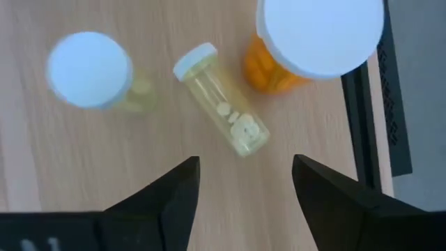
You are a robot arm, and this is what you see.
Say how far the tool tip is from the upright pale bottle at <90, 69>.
7.5 cm.
